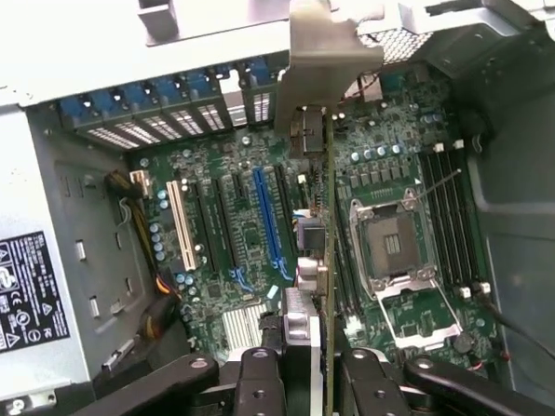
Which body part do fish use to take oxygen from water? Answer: Most fish use their gills to take oxygen from water.
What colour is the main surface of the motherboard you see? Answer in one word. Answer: Green
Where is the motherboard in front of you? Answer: The motherboard is inside an open computer case.
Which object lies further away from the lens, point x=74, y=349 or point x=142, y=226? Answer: point x=142, y=226
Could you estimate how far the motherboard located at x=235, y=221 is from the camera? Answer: 36.1 centimeters
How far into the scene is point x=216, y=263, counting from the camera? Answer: 35.2 centimeters
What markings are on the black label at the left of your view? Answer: The black label has white symbols, including warning triangles, and printed text.
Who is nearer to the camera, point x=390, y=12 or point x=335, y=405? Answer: point x=335, y=405
